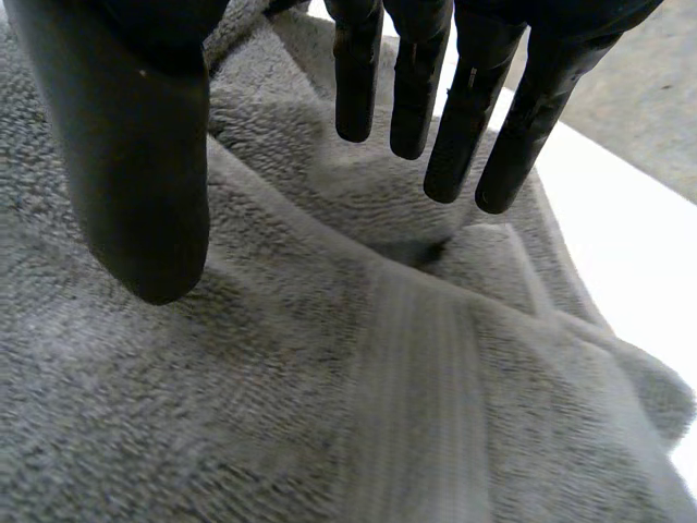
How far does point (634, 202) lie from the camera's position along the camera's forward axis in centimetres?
47.4

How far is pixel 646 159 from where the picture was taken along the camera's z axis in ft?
1.901

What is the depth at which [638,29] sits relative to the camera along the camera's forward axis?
583 mm

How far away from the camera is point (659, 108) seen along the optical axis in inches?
22.21

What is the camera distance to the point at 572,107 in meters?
0.669

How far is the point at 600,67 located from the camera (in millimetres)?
629

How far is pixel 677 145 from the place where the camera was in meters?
0.547

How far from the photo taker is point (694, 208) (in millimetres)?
515

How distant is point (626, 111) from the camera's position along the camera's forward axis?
599 mm
